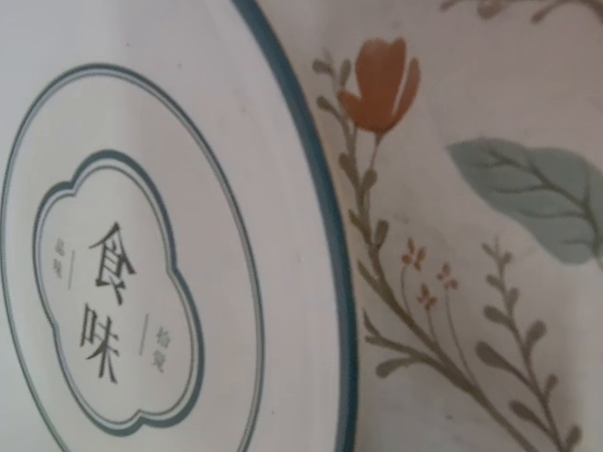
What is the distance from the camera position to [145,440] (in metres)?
0.145

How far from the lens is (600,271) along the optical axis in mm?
77

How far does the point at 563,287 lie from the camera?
3.18 inches

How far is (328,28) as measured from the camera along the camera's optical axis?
0.106 metres

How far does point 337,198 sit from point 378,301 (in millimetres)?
21

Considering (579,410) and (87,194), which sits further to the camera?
(87,194)

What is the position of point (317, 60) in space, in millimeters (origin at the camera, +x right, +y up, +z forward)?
(4, 31, 108)

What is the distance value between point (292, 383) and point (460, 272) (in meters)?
0.045

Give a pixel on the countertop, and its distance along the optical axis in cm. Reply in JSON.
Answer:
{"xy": [536, 65], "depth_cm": 8.1}

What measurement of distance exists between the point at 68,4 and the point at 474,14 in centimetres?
10.8

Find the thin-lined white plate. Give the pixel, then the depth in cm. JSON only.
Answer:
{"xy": [126, 274], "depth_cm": 14.2}

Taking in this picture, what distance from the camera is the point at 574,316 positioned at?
0.080 meters

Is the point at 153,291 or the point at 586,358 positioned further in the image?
the point at 153,291

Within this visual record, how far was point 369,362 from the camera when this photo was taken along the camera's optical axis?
10.5cm

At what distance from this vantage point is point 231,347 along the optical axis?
0.122m

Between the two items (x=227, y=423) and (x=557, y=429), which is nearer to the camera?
(x=557, y=429)

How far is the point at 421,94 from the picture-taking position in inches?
3.71

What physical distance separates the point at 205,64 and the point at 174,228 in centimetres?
3.6

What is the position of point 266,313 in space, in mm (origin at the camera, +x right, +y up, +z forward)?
(-7, -18, 115)
